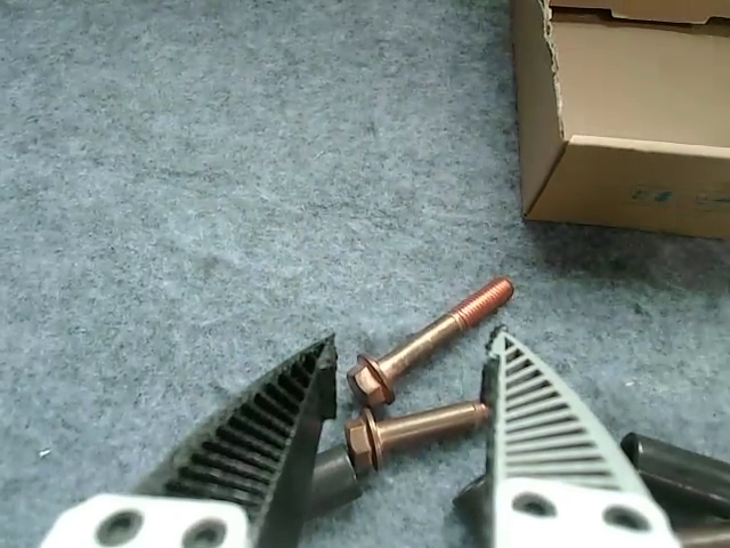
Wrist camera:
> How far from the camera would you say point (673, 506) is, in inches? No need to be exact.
Estimated at 7 in.
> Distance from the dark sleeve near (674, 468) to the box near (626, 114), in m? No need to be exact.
Approximately 0.16 m.
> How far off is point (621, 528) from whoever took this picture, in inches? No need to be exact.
3 in or so.
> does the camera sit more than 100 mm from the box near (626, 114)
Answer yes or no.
Yes
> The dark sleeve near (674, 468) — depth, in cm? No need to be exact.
It's roughly 16 cm from the lens.
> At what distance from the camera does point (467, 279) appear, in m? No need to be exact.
Maybe 0.21 m.
